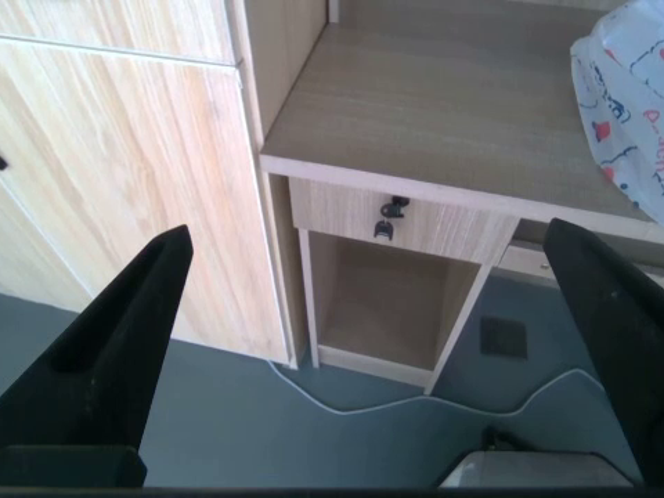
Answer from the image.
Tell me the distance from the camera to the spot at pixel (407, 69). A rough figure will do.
64 cm

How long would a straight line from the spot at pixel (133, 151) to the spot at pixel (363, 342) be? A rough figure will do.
62 cm

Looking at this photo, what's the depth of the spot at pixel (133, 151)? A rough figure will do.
56 cm

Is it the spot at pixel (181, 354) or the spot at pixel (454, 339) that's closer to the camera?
The spot at pixel (454, 339)

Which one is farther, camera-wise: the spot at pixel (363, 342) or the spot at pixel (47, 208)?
The spot at pixel (363, 342)

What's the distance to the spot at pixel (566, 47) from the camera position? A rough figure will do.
68 cm

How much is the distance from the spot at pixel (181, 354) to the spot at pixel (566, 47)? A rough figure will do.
100 cm

